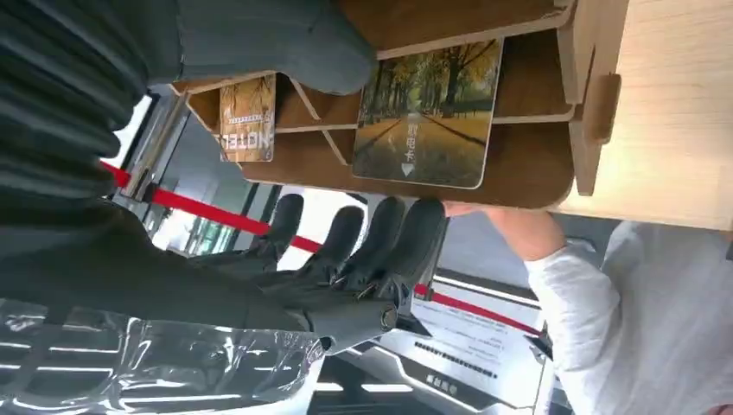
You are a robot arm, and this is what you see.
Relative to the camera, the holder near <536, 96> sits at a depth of 10.1 cm.
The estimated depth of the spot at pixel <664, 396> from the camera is 57.8 cm.
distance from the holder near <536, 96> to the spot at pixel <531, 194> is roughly 4.6 cm
